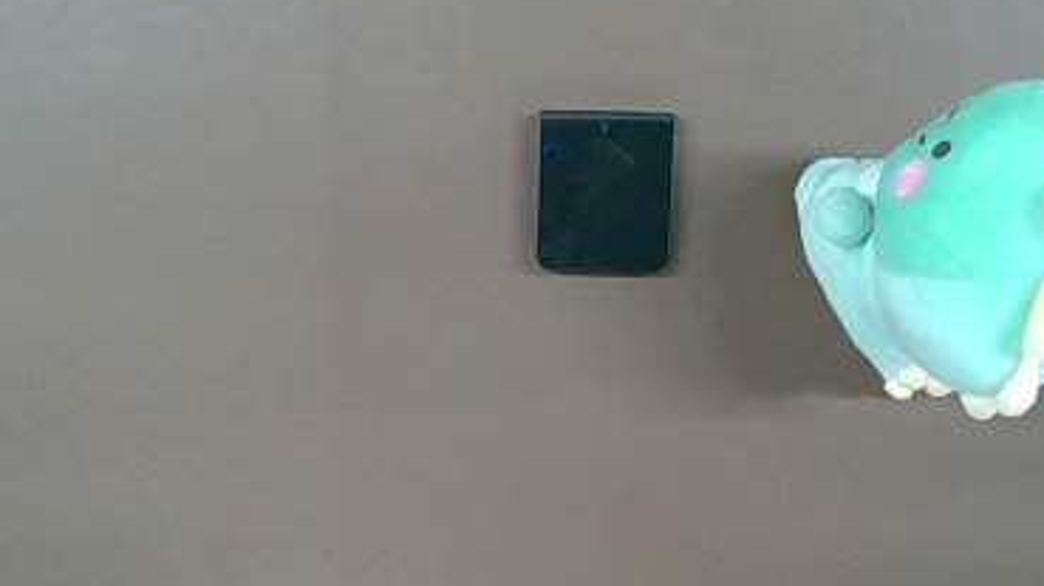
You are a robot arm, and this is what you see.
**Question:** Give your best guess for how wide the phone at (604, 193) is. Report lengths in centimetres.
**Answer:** 7.3

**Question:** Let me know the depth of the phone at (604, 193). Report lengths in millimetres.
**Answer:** 589

